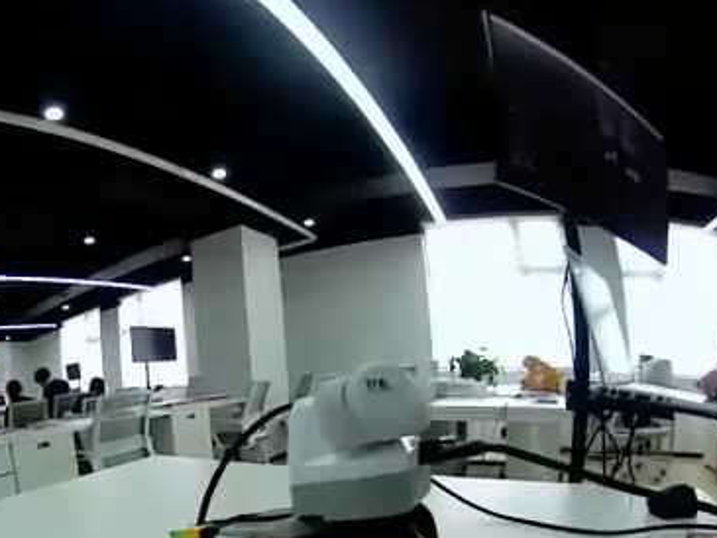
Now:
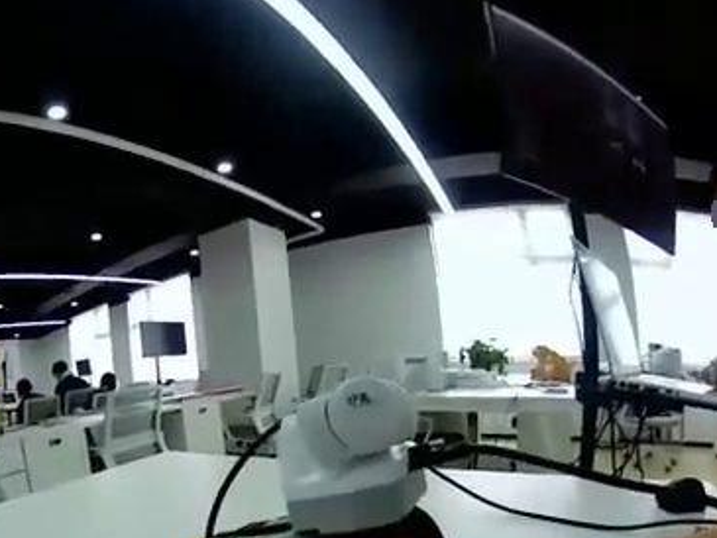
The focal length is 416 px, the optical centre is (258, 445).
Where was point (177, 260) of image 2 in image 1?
[169, 265]
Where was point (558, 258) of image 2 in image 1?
[550, 269]
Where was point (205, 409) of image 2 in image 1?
[194, 415]
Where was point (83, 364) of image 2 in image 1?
[73, 368]
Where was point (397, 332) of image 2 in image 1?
[387, 341]
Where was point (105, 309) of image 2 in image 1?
[96, 313]
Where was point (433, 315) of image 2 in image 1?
[423, 324]
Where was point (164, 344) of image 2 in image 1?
[154, 350]
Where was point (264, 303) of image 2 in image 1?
[255, 310]
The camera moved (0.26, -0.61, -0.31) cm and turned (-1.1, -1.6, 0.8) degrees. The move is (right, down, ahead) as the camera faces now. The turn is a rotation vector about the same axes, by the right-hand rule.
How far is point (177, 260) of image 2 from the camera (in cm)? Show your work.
Match in image 1: (169, 265)
Lens distortion: too large to triangulate
Estimated depth: about 558.9 cm
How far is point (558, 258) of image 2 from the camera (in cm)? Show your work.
Match in image 1: (550, 269)
Lens distortion: too large to triangulate
Estimated depth: about 308.5 cm
